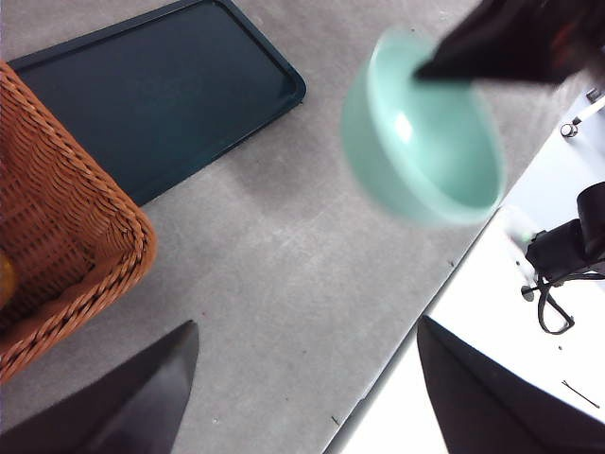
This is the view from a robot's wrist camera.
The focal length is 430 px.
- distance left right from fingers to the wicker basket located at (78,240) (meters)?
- Left: 0.174 meters.
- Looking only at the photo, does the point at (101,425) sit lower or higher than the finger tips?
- Lower.
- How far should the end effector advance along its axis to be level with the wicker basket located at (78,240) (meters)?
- 0.194 meters.
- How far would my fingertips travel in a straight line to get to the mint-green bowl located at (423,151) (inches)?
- 10.3 inches.
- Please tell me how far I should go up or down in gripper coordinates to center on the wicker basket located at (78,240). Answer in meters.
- Down: 0.052 meters.
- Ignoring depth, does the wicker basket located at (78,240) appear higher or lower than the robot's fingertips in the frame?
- Higher.
